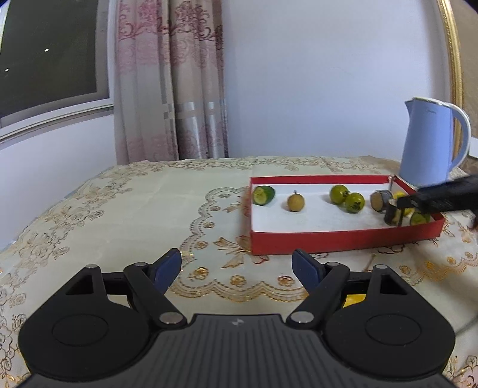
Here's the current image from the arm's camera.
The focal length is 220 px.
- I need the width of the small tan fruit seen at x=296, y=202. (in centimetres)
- 3.2 centimetres
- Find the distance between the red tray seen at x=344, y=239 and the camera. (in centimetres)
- 25.1 centimetres
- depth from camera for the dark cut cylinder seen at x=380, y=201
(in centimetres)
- 32.9 centimetres
